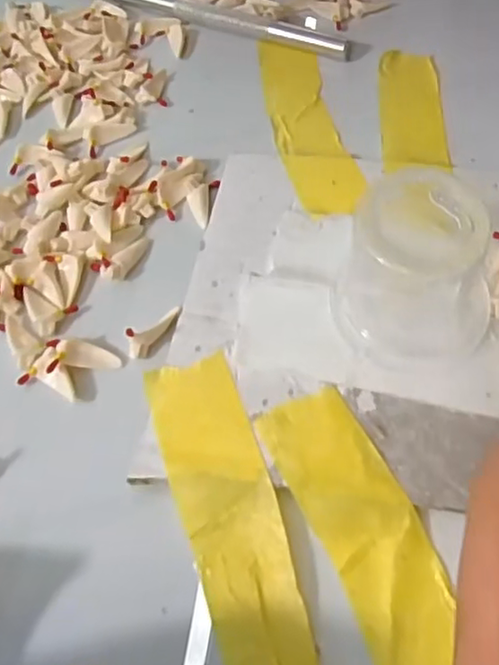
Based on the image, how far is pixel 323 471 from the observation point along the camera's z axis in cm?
14.0

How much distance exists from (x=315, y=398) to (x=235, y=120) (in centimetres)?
9.7

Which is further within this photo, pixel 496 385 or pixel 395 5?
pixel 395 5

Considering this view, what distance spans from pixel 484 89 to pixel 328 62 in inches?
2.11

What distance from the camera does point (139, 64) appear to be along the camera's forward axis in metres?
0.206

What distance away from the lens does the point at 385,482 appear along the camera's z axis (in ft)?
0.451

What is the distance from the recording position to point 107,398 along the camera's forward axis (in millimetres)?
160

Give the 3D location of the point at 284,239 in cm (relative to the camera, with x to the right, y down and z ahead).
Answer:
(0.9, -2.5, 16.5)

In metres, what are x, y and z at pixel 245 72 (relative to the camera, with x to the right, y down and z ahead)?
(-0.002, -0.091, 0.204)

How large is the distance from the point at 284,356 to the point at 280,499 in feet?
0.100

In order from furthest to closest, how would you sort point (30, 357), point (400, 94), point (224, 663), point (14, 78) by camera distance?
point (14, 78)
point (400, 94)
point (30, 357)
point (224, 663)

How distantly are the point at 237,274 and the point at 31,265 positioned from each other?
56mm

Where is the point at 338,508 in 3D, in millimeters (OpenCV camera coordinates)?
(19, 35, 138)

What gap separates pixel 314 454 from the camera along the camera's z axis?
14.2 centimetres

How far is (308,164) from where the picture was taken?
0.177 metres

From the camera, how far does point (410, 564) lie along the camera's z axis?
13.3 cm

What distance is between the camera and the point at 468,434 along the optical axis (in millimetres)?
139

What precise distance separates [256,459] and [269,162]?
0.086 meters

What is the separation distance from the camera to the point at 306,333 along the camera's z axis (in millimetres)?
151

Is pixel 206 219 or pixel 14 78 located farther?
pixel 14 78

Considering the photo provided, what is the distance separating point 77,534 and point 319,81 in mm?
145

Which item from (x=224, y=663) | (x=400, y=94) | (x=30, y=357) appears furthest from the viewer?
(x=400, y=94)

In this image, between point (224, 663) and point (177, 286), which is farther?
point (177, 286)
